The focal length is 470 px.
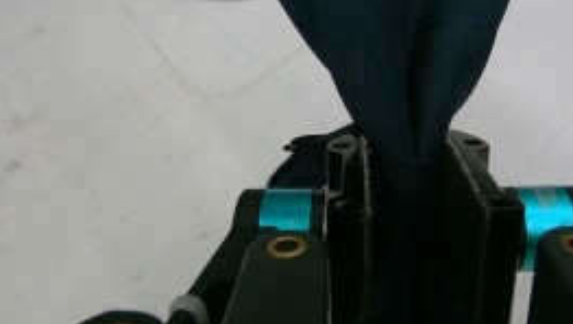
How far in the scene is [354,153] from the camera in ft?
0.310

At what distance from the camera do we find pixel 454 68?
0.094 metres

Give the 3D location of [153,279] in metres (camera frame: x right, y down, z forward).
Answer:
(-0.057, 0.051, 0.218)

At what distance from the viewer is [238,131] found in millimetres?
242

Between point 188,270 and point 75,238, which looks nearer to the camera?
point 188,270

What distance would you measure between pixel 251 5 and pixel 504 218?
0.800 ft

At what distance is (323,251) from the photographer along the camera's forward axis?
70mm

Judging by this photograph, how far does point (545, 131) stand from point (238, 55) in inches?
6.48

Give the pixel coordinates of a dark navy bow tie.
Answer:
(406, 1)

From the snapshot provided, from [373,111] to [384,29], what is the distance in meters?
0.017

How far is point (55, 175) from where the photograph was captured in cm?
26.7

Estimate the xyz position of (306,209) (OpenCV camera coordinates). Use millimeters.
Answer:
(4, 8, 84)

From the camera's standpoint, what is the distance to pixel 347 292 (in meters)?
0.078

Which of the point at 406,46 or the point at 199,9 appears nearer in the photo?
the point at 406,46

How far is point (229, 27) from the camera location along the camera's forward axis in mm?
283

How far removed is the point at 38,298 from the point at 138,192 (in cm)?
6.3

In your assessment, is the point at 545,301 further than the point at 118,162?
No

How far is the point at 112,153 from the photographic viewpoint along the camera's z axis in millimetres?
262
